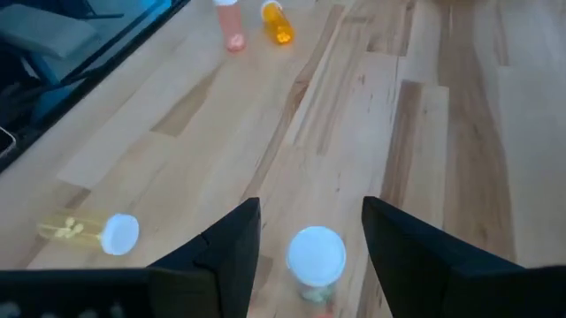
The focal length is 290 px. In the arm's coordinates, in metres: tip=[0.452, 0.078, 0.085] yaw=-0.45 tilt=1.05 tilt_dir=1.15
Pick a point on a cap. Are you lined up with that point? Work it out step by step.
Cap: at (317, 248)
Going straight down, the gripper lands at: (315, 241)
Offset right in the picture ≈ 0.001 m
Offset up in the picture ≈ -0.004 m
Picture right, in the arm's axes = (cos(yaw), sin(yaw)) = (cos(-0.45), sin(-0.45)) = (0.900, -0.435)
Picture up, in the arm's axes = (-sin(yaw), cos(yaw)) = (0.435, 0.900)
Move = offset right × picture right + offset up × picture up = 0.001 × (0.900, -0.435) + (-0.004) × (0.435, 0.900) = (-0.001, -0.004) m
New position = tip + move = (0.452, 0.078) + (-0.001, -0.004) = (0.451, 0.074) m
Length of the move = √((-0.001)² + (-0.004)²) = 0.004 m
Lined up (within 0.02 m)? 0.004 < 0.02, so yes
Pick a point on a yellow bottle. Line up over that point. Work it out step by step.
Yellow bottle: at (278, 26)
Going straight down, the gripper lands at: (315, 241)
Offset right in the picture ≈ -0.027 m
Offset up in the picture ≈ 0.283 m
Picture right, in the arm's axes = (cos(yaw), sin(yaw)) = (cos(-0.45), sin(-0.45)) = (0.900, -0.435)
Picture up, in the arm's axes = (-sin(yaw), cos(yaw)) = (0.435, 0.900)
Move = offset right × picture right + offset up × picture up = -0.027 × (0.900, -0.435) + 0.283 × (0.435, 0.900) = (0.099, 0.266) m
New position = tip + move = (0.452, 0.078) + (0.099, 0.266) = (0.551, 0.344) m
Length of the move = √(0.099² + 0.266²) = 0.284 m
Lined up to begin with (within 0.02 m)? 0.284 ≥ 0.02, so no
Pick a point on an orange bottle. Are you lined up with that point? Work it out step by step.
Orange bottle: at (239, 39)
Going straight down, the gripper lands at: (315, 241)
Offset right in the picture ≈ -0.071 m
Offset up in the picture ≈ 0.260 m
Picture right, in the arm's axes = (cos(yaw), sin(yaw)) = (cos(-0.45), sin(-0.45)) = (0.900, -0.435)
Picture up, in the arm's axes = (-sin(yaw), cos(yaw)) = (0.435, 0.900)
Move = offset right × picture right + offset up × picture up = -0.071 × (0.900, -0.435) + 0.260 × (0.435, 0.900) = (0.049, 0.265) m
New position = tip + move = (0.452, 0.078) + (0.049, 0.265) = (0.501, 0.343) m
Length of the move = √(0.049² + 0.265²) = 0.269 m
Lined up (within 0.02 m)? 0.269 ≥ 0.02, so no
